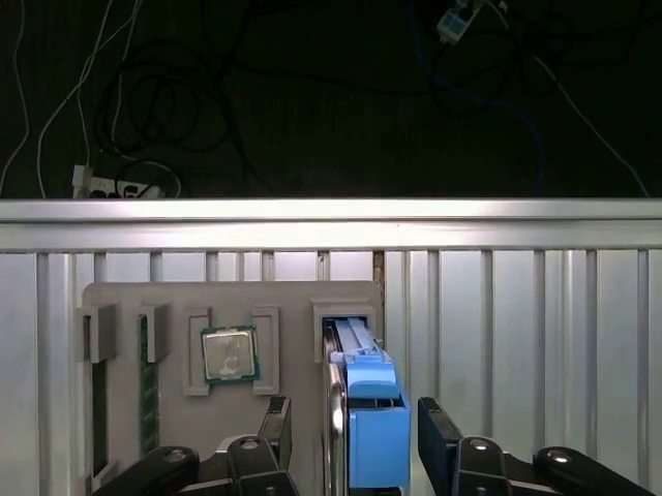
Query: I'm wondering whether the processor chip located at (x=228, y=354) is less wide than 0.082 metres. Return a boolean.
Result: True
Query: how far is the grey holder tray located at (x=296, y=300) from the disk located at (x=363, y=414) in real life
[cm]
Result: 15.6
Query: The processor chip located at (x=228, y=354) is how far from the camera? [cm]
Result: 27.3
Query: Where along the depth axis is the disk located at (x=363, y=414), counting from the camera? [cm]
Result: 13.7
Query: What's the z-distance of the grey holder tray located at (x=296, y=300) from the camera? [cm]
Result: 28.8
